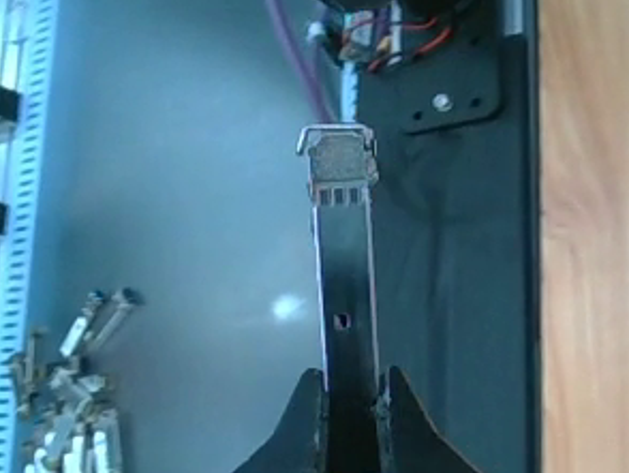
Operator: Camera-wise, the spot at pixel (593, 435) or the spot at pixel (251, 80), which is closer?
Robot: the spot at pixel (593, 435)
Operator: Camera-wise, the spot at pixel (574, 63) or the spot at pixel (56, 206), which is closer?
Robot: the spot at pixel (574, 63)
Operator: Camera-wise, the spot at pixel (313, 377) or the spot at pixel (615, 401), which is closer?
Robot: the spot at pixel (313, 377)
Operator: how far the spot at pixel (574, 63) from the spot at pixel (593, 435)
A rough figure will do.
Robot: 21 cm
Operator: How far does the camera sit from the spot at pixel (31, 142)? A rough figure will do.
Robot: 80 cm
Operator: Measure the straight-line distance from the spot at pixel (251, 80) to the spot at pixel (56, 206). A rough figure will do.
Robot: 24 cm
